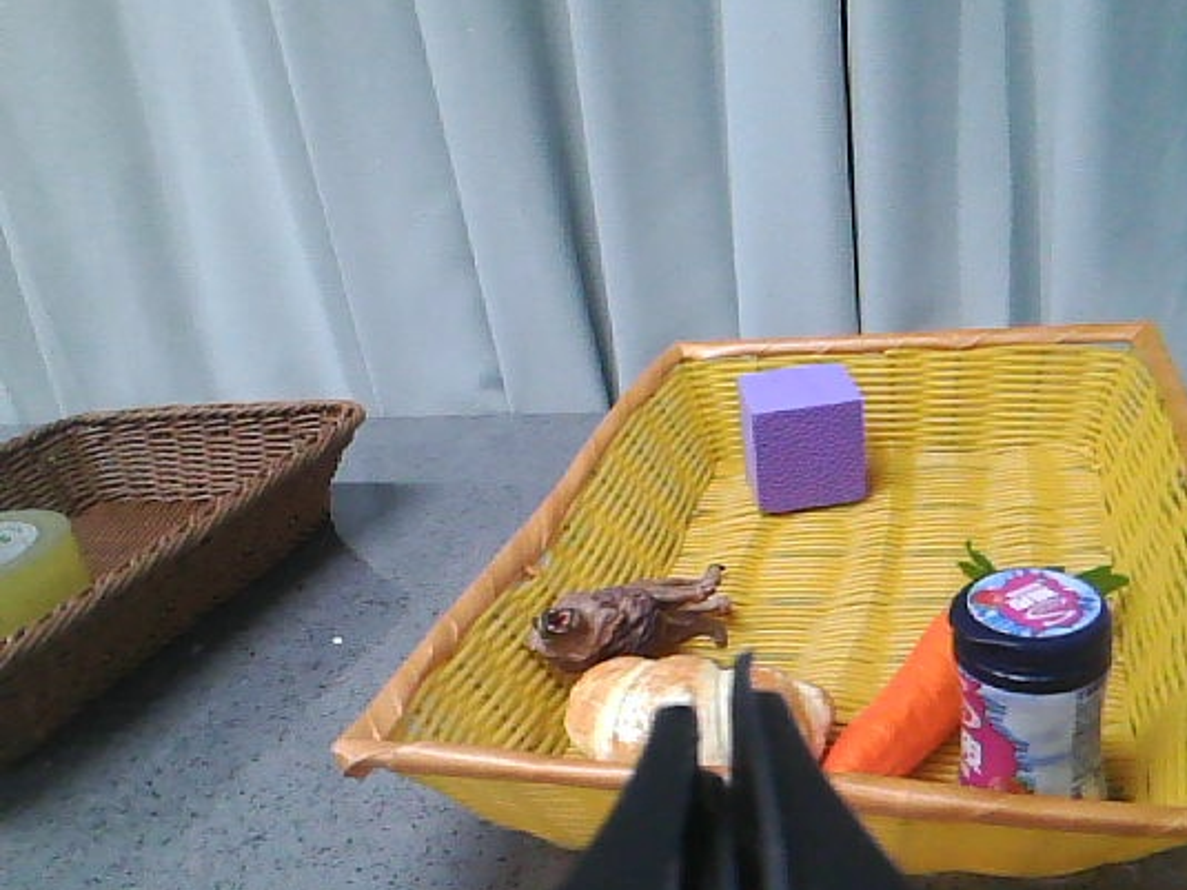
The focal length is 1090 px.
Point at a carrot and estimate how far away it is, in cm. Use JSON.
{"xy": [912, 702], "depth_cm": 38.8}
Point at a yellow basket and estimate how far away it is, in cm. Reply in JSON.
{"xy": [1063, 808], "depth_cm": 29.6}
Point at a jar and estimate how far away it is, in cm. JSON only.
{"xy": [1026, 678], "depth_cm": 32.9}
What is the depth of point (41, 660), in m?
0.461
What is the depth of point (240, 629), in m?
0.573
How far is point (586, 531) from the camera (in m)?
0.529
